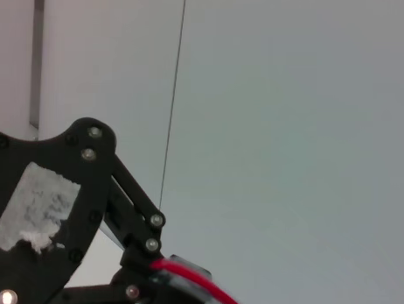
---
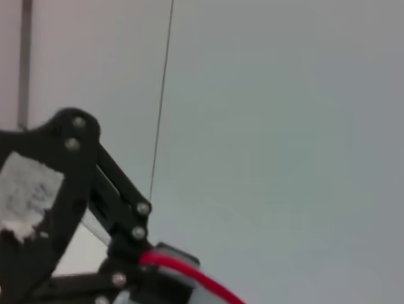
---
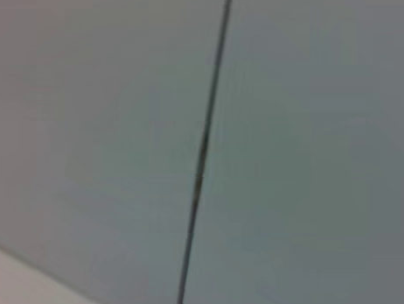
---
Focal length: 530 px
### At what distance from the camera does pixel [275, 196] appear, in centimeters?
33.2 centimetres

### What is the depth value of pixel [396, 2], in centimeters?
27.0 centimetres

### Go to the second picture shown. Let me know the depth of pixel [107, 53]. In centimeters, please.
65.8 centimetres

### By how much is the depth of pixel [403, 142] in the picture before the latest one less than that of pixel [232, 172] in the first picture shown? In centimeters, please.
15.3 centimetres

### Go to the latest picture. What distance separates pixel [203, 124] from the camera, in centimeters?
33.8 centimetres

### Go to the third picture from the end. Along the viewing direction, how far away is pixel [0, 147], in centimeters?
15.2 centimetres

